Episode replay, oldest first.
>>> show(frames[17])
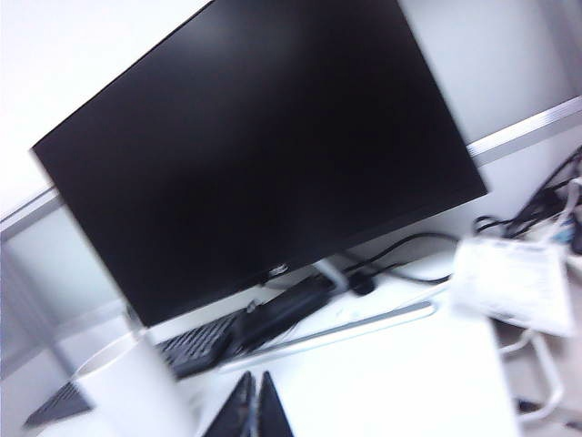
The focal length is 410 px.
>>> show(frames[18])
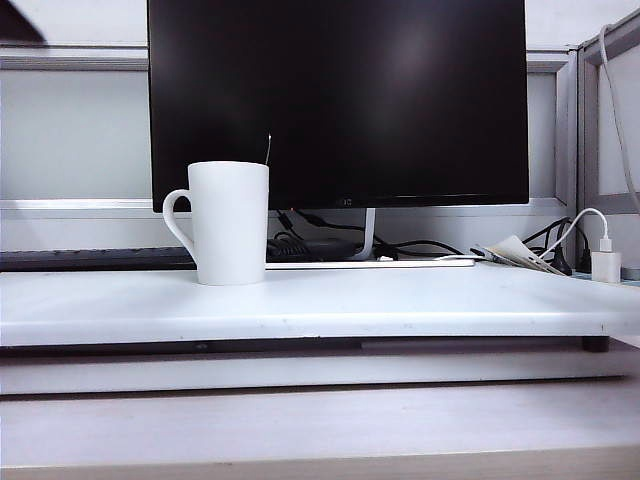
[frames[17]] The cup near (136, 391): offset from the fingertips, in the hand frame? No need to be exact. Left by 16 cm, down by 29 cm, forward by 20 cm
